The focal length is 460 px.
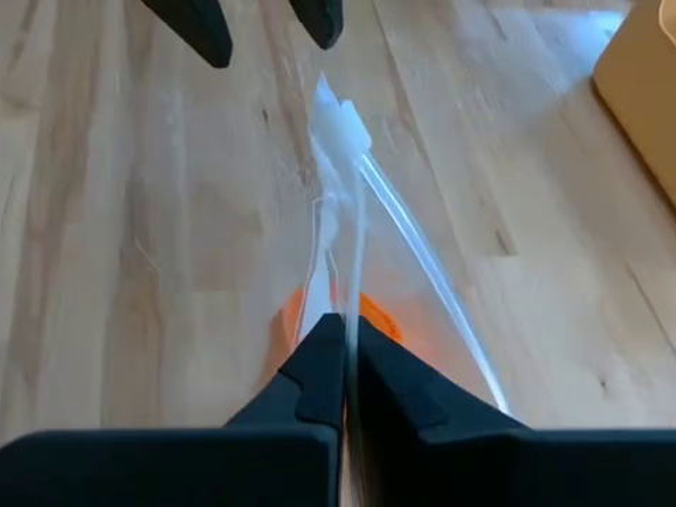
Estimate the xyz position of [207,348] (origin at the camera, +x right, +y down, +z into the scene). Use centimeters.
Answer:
(-6.8, 5.0, 23.4)

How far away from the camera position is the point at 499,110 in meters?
0.394

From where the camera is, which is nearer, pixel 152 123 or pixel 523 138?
pixel 152 123

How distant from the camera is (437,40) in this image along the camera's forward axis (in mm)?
421

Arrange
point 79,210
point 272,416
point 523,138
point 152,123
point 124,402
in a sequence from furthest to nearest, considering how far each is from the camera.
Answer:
point 523,138, point 152,123, point 79,210, point 124,402, point 272,416

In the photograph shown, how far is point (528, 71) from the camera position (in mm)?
434

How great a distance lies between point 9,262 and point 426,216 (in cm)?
25.1

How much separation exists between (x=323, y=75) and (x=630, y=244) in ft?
0.871

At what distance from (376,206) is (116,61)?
21.0cm

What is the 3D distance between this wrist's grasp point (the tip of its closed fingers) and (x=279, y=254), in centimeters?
16.8

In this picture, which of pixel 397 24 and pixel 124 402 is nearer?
pixel 124 402

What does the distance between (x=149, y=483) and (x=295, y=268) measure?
23.6cm

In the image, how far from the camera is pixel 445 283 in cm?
29.5

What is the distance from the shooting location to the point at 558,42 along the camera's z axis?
470mm

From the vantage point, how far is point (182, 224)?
0.264m

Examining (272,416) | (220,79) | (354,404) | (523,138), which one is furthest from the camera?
(523,138)

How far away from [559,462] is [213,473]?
27 mm

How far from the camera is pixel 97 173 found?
265 millimetres

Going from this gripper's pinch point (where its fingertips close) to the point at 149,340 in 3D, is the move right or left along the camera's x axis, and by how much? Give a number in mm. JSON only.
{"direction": "left", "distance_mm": 99}

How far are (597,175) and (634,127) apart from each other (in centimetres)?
6.3

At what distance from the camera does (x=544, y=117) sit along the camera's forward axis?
0.406 metres

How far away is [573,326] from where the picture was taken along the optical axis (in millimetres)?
306

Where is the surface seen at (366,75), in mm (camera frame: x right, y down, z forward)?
(23, -144, 371)

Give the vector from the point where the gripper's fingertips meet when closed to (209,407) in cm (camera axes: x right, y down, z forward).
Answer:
(-6.6, 5.7, 11.1)

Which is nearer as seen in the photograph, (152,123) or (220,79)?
(152,123)

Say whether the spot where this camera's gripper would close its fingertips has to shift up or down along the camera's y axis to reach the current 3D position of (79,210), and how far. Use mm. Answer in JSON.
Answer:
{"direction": "up", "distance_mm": 44}

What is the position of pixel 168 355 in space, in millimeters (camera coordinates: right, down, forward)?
(-87, 52, 227)
